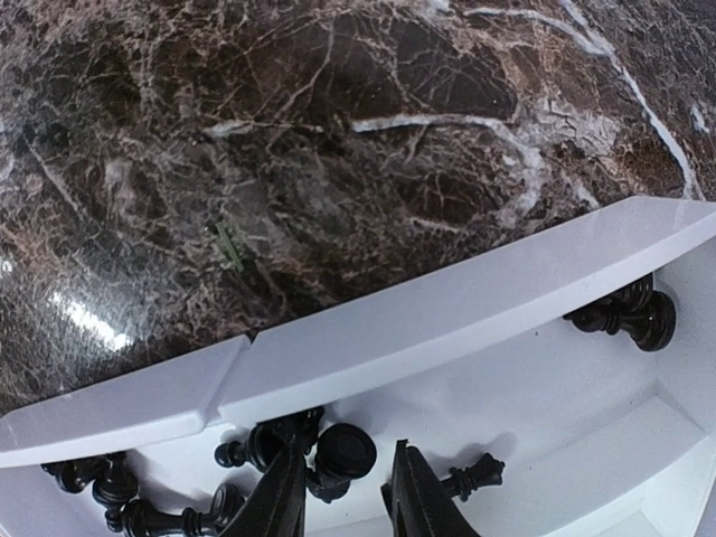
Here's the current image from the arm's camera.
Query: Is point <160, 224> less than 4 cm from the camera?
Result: no
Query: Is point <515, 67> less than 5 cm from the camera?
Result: no
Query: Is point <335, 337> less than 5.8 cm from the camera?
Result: no
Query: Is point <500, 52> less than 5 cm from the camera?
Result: no
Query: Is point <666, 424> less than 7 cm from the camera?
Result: no
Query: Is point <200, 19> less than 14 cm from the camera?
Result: yes
